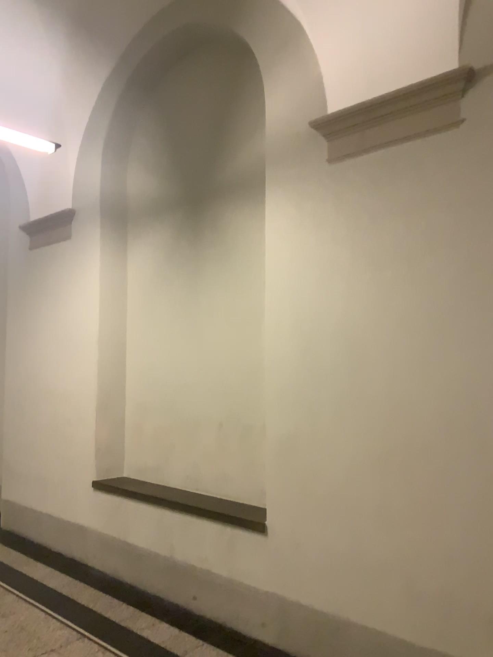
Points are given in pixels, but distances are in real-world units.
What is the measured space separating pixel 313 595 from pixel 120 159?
3731 millimetres

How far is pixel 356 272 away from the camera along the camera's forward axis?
117 inches

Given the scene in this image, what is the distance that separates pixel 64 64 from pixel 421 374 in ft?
13.0

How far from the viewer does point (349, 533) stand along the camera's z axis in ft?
9.50

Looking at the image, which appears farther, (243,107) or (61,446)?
(61,446)

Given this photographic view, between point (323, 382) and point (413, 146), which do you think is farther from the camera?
point (323, 382)

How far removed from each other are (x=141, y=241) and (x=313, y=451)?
251cm

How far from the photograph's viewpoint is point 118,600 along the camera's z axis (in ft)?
12.5

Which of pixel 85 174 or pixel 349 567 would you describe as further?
pixel 85 174

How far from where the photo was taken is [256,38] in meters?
3.62

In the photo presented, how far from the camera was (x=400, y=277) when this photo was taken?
110 inches

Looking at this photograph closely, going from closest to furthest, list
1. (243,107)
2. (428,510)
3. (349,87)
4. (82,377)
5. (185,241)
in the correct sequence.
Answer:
(428,510), (349,87), (243,107), (185,241), (82,377)

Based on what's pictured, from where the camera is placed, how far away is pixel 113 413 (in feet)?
15.1

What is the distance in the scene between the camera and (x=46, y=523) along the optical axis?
192 inches

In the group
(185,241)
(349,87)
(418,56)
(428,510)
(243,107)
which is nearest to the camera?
(428,510)

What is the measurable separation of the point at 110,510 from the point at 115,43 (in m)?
3.80

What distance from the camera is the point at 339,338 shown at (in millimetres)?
3020

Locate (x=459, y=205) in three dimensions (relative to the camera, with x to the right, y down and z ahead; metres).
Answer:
(1.02, -0.55, 2.60)

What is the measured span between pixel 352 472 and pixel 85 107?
400cm

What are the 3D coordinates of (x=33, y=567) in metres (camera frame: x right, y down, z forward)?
(-1.70, 1.97, 4.37)

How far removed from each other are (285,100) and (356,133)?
2.02 ft

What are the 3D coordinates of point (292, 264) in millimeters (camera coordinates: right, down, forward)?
(281, -339, 3234)

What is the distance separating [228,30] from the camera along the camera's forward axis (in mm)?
3859
